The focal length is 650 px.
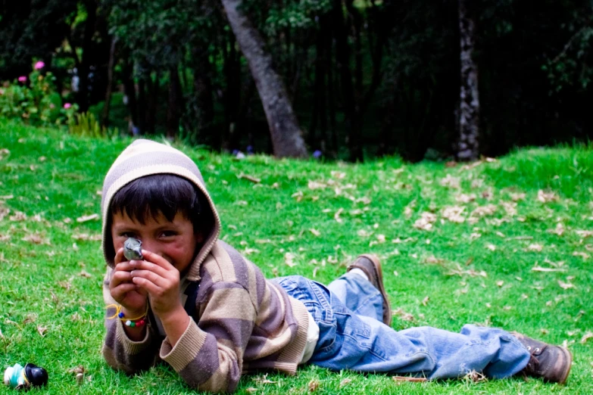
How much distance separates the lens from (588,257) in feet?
19.8

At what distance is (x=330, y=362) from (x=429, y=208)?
4.32 metres

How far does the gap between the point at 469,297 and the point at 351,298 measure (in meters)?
1.64

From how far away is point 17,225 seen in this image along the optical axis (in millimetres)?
6035

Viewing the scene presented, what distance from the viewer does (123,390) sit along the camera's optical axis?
2.74 m

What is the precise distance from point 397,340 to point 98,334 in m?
1.59

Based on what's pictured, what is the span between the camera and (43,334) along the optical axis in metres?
3.37

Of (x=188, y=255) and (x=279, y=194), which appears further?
(x=279, y=194)

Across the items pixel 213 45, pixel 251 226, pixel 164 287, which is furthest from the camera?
pixel 213 45

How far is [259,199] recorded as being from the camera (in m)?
7.47

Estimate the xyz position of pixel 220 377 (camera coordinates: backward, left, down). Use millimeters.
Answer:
(-2574, 299, 713)

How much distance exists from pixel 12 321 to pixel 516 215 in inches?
209

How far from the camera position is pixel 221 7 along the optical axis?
489 inches

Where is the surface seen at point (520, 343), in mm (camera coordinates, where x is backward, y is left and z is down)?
(-3367, -1157, 752)

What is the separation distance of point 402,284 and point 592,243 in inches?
90.9

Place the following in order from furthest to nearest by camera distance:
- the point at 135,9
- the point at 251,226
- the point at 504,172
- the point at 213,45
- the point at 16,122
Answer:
the point at 213,45 → the point at 135,9 → the point at 16,122 → the point at 504,172 → the point at 251,226

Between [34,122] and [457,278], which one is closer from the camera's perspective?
[457,278]

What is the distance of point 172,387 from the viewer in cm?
273

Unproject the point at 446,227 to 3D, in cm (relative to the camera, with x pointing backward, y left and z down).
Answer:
(-675, -155, 31)

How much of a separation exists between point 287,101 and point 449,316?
683 centimetres

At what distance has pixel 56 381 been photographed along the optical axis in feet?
9.30

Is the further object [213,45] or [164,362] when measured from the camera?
[213,45]

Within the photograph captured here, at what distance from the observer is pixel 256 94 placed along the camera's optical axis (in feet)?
72.1
